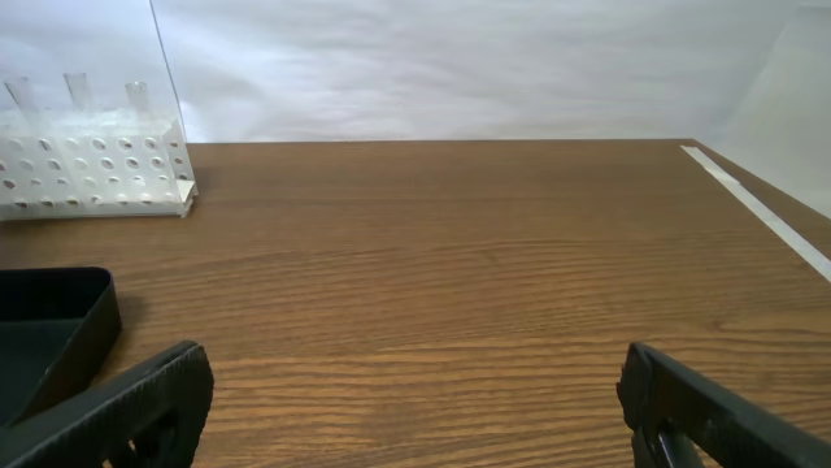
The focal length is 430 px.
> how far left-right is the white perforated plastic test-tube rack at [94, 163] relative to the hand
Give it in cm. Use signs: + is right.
-32.0
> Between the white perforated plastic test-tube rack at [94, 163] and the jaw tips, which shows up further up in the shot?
the white perforated plastic test-tube rack at [94, 163]
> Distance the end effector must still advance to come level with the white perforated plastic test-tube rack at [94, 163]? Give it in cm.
28.0
